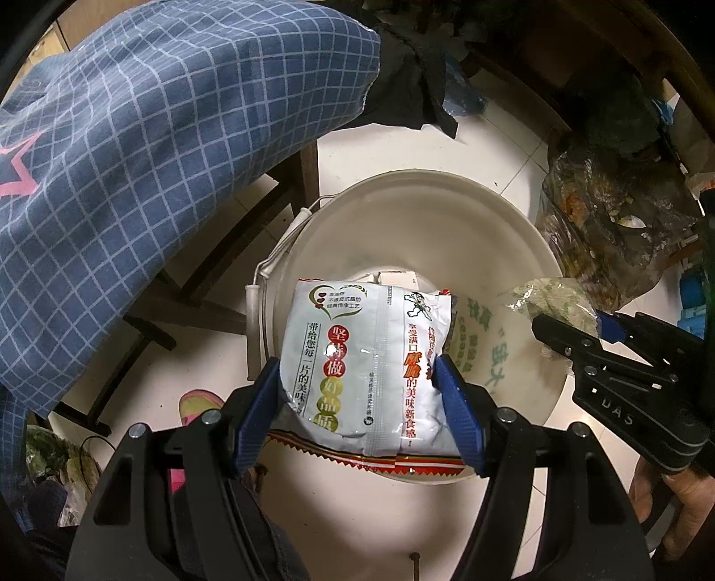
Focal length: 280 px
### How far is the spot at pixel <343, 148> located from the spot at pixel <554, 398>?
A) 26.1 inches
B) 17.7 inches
A

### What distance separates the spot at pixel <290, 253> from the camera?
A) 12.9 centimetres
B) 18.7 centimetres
B

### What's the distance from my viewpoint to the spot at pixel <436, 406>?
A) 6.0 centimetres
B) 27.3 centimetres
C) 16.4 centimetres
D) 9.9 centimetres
D

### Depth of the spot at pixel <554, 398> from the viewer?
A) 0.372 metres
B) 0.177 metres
B

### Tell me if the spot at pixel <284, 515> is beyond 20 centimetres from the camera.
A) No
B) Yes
B

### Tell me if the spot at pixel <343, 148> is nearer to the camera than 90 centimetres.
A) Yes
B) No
A

